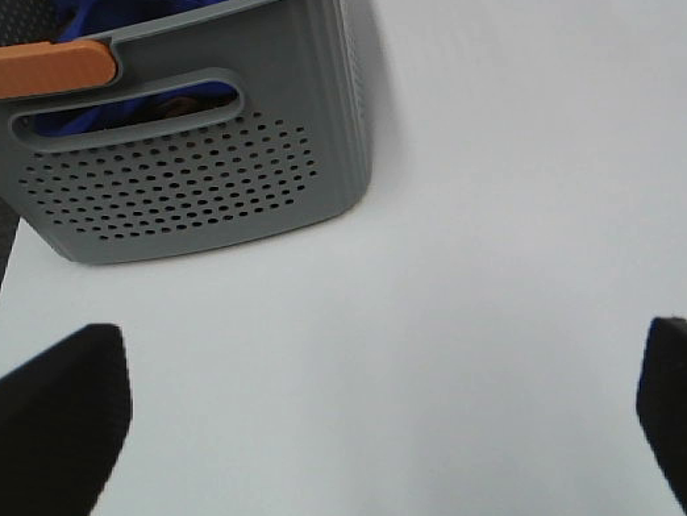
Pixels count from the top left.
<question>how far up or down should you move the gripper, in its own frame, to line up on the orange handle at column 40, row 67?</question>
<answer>2.0 cm up</answer>
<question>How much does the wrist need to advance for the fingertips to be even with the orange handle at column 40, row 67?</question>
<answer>20.8 cm</answer>
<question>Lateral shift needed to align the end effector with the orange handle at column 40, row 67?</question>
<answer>15.7 cm to the left</answer>
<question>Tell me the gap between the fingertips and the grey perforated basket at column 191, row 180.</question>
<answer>30.3 cm</answer>
